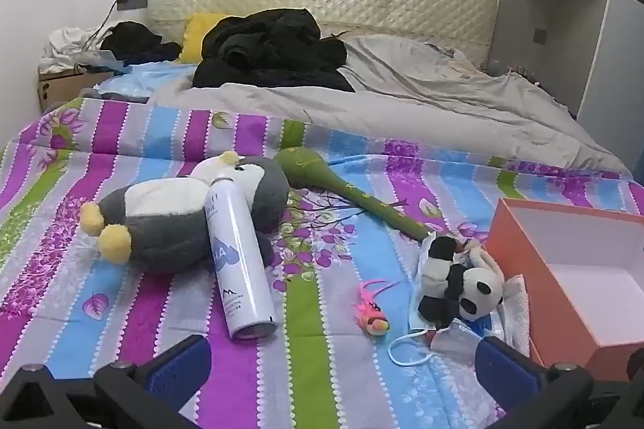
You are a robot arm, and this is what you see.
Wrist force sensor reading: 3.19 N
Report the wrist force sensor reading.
The wrist force sensor reads 3.19 N.
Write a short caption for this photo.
Soft toys and household items are spread over a colourful striped cloth in a bedroom.
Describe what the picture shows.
A robot gripper faces a striped floral cloth holding a penguin plush, a panda plush, a white spray can, a long green object, a small pink toy, a face mask and a pinkish-orange box, with a rumpled bed behind.
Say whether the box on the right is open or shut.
The box is open.
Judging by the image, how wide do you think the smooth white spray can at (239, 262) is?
Edge to edge, the smooth white spray can at (239, 262) spans 2.3 inches.
